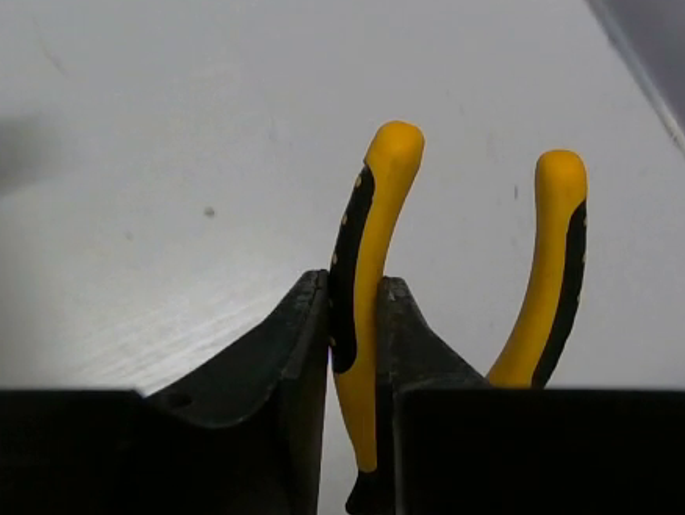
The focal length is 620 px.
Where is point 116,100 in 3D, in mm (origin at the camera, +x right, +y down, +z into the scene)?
(-164, -114, 450)

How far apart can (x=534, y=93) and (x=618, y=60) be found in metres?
0.099

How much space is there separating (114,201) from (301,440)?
37.6cm

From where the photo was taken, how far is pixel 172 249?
42.6 cm

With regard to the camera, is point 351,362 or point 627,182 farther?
point 627,182

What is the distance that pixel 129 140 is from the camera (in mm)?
443

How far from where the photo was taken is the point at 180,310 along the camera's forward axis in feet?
1.365

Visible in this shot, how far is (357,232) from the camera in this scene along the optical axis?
0.442 ft

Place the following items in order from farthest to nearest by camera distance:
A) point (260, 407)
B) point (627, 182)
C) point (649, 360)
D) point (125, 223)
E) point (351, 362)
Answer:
point (627, 182) > point (649, 360) > point (125, 223) > point (351, 362) > point (260, 407)

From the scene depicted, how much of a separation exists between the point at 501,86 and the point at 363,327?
41.8 cm

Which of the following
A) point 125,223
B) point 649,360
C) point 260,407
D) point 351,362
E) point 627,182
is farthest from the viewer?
point 627,182

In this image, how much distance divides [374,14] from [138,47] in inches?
7.52

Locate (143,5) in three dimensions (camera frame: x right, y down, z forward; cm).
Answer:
(-15.5, -19.6, 47.4)

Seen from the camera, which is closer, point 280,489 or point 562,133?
point 280,489

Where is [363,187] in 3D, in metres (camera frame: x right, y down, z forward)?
(0.005, -0.016, 0.134)

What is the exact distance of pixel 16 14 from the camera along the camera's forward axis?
457 mm

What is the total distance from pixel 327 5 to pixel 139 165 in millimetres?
203

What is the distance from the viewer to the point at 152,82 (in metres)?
0.457

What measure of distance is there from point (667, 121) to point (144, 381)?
18.80 inches

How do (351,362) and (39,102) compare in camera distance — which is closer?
(351,362)

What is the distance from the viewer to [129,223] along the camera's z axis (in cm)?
42.7

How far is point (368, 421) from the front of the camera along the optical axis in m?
0.144

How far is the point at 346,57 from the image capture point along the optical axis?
0.488 metres
